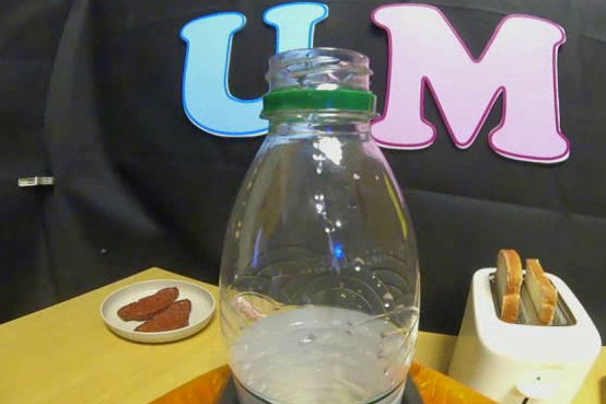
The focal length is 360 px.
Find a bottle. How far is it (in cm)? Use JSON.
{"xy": [321, 272], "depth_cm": 9.1}
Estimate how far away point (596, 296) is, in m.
0.496
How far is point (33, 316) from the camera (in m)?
0.474
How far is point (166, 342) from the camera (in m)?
0.457
